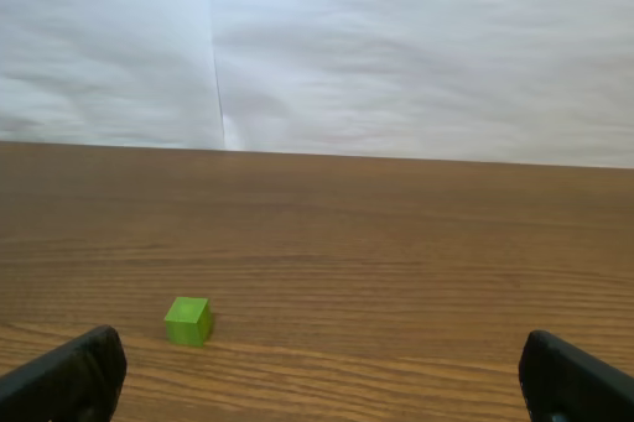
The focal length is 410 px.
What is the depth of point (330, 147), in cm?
63.1
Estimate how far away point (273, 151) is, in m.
0.644
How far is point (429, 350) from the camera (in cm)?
31.5
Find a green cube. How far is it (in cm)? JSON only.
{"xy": [190, 321], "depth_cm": 30.5}
